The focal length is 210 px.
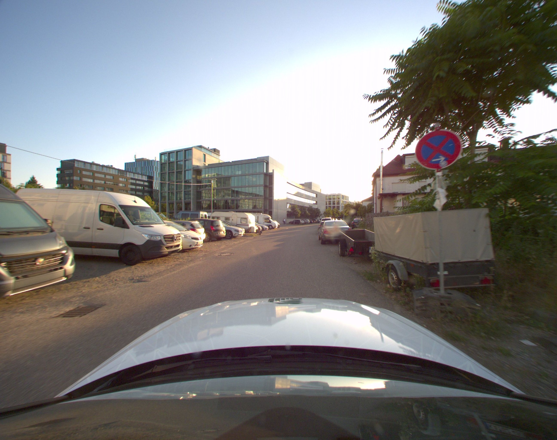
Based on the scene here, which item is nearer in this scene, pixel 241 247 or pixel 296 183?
pixel 241 247

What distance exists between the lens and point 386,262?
4688 millimetres

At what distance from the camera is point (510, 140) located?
357cm

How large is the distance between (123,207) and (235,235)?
1034cm

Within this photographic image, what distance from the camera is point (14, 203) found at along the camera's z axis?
470 centimetres

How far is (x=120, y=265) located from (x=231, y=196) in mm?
57975

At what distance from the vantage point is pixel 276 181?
59.2 m

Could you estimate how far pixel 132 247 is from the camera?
7.12 m

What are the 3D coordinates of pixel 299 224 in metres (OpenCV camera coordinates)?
(4.70, 1.47, 58.02)

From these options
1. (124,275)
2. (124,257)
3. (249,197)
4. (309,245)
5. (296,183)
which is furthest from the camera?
(296,183)

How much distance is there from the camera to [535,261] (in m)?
4.59

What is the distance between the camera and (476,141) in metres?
3.78

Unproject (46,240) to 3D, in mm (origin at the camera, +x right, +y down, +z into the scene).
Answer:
(-4993, 459, 4421)

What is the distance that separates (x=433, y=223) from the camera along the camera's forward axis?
143 inches

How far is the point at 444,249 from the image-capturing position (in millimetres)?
3663

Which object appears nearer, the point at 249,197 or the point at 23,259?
the point at 23,259

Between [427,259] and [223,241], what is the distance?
1334 cm

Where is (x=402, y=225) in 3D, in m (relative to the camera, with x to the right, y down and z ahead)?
(2.44, 0.13, 4.24)

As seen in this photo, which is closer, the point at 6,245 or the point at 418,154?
the point at 418,154

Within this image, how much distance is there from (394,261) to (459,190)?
84.3 inches

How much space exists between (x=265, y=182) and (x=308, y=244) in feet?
165

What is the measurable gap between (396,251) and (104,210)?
9332mm

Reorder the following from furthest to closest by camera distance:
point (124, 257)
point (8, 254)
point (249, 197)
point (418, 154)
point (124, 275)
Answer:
point (249, 197)
point (124, 257)
point (124, 275)
point (8, 254)
point (418, 154)
